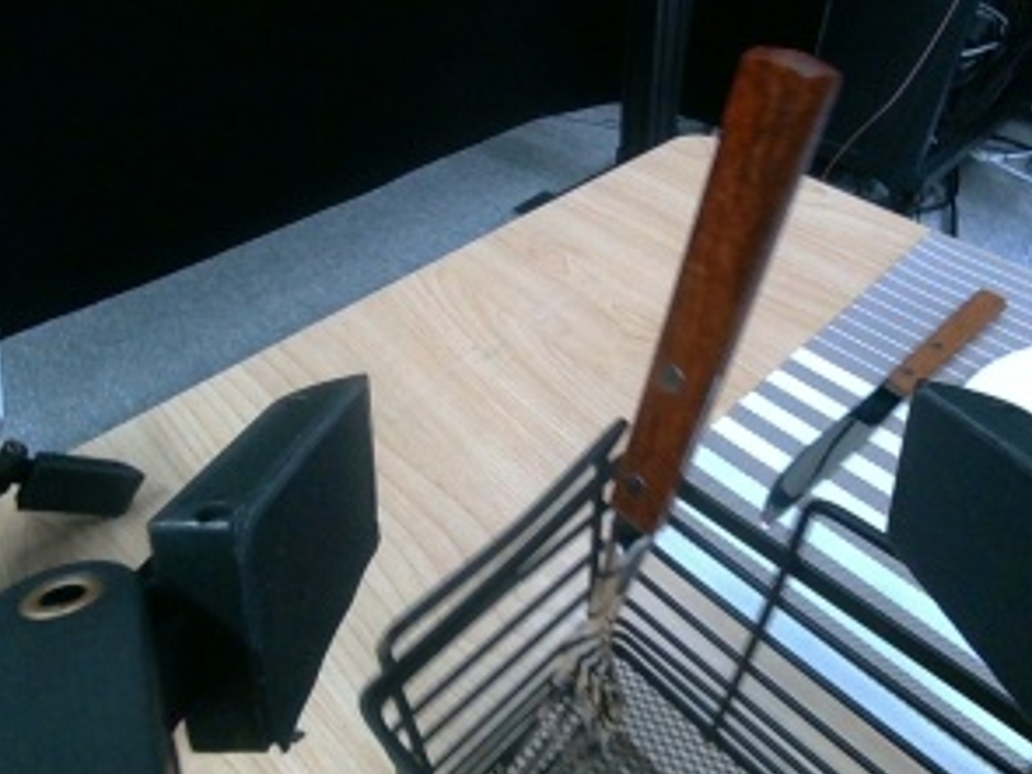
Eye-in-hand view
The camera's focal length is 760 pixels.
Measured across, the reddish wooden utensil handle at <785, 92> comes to 1.4 cm.
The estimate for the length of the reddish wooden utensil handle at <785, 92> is 9.7 cm.
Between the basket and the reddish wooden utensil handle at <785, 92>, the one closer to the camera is the reddish wooden utensil handle.
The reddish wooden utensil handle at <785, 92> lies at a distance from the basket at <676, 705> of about 20.2 cm.
